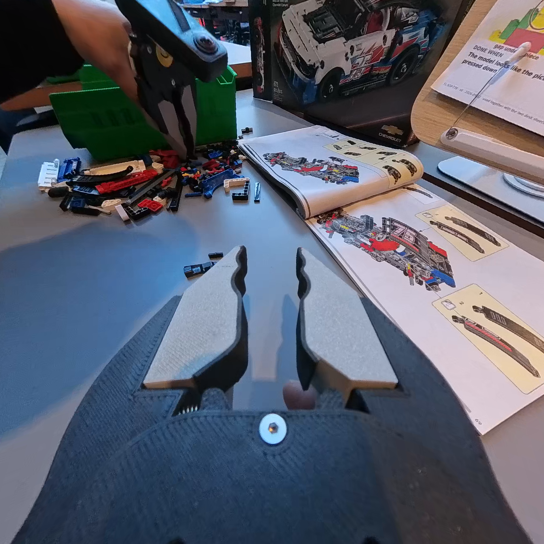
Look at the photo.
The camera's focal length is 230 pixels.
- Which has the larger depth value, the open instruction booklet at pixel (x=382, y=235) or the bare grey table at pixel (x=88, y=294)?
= open instruction booklet
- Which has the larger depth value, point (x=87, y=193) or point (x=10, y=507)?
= point (x=87, y=193)
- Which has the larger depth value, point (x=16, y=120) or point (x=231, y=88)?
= point (x=16, y=120)
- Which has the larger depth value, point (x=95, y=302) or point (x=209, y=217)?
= point (x=209, y=217)
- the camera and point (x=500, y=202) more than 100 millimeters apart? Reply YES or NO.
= YES
